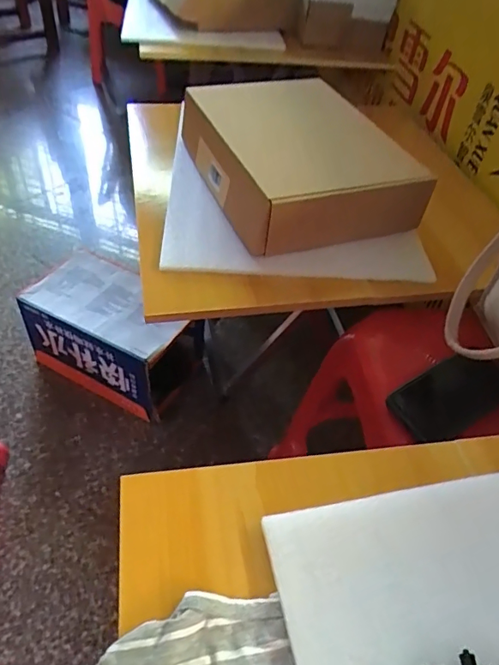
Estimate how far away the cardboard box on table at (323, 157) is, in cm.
76.6
